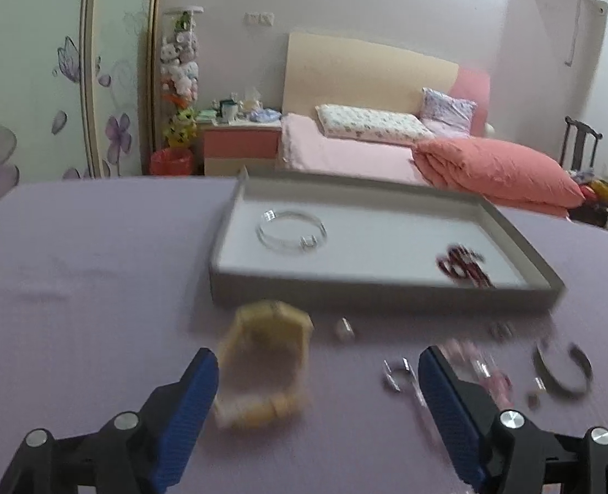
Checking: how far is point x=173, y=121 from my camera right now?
186.3 centimetres

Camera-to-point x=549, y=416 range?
17.2 centimetres

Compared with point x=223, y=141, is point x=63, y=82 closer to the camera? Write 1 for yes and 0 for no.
1

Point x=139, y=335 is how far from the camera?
21.2 centimetres

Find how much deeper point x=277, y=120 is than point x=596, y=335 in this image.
167.5 centimetres

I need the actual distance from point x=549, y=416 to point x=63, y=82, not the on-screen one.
154.6 centimetres

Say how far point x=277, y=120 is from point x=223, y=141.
34.7 centimetres

